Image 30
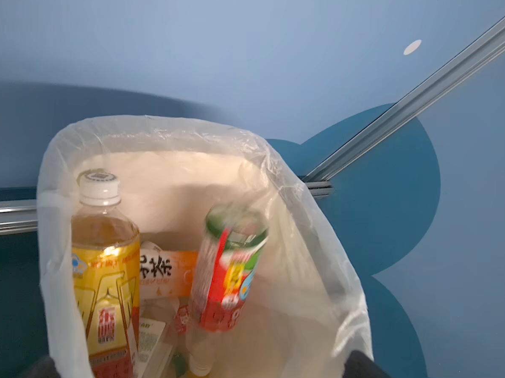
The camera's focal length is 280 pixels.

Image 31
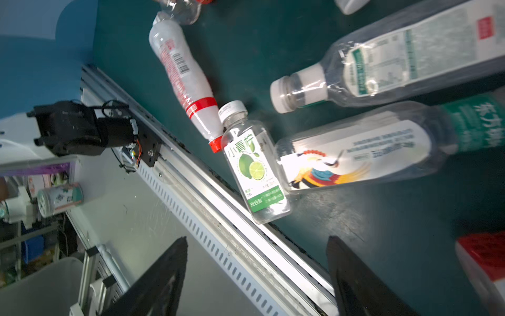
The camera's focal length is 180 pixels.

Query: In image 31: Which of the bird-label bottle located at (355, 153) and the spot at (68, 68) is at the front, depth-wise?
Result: bird-label bottle located at (355, 153)
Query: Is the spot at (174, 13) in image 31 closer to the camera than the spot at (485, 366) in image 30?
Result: Yes
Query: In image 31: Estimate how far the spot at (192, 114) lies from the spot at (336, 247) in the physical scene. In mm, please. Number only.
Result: 245
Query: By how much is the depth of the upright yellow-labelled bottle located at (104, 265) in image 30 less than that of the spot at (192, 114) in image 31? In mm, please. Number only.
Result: 78
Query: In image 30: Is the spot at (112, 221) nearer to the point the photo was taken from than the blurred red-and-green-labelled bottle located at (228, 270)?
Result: Yes
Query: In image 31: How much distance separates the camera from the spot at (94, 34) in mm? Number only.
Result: 506
